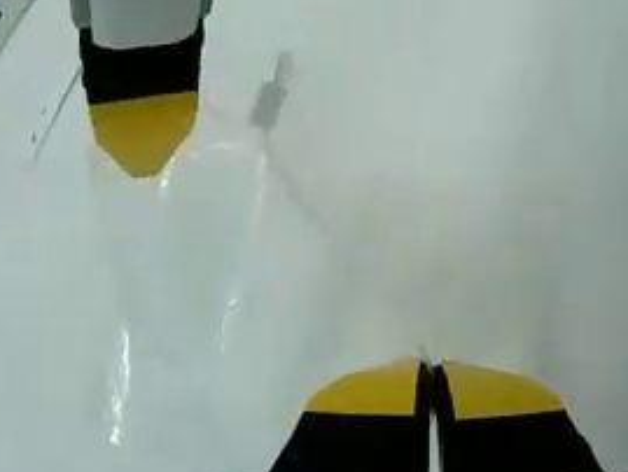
Prompt: how far apart point 143,118 and the white table near 552,40
Answer in cm. Round it. Answer in a sentence.
Response: The distance from point 143,118 to the white table near 552,40 is 18 cm.

Prompt: how far apart point 61,414 and point 486,358
Answer in cm. Round it. Answer in a sentence.
Response: The distance from point 61,414 to point 486,358 is 29 cm.

Prompt: how far apart point 26,206 and point 416,328
Answer in cm. Round it. Answer in a sentence.
Response: The distance from point 26,206 to point 416,328 is 42 cm.

Prompt: how far apart point 89,234 and point 568,204
Answer in cm. Round it. Answer in a sentence.
Response: The distance from point 89,234 to point 568,204 is 32 cm.

